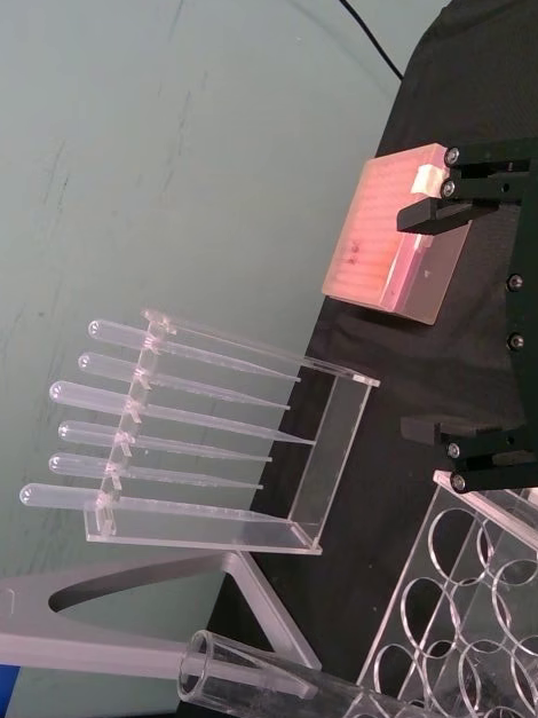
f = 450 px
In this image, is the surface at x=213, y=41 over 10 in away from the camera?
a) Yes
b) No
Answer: a) Yes
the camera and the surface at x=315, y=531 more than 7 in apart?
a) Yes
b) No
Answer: a) Yes
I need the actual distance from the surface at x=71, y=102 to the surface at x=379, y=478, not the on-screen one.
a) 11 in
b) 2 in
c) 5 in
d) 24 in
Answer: d) 24 in
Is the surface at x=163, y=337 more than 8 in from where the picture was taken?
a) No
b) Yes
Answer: b) Yes
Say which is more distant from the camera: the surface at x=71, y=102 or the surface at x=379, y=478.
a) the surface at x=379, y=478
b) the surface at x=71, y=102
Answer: b) the surface at x=71, y=102
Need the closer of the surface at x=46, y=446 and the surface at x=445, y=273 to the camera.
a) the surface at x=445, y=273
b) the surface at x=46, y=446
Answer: a) the surface at x=445, y=273
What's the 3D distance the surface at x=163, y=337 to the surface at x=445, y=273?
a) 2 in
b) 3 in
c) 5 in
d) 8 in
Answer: d) 8 in
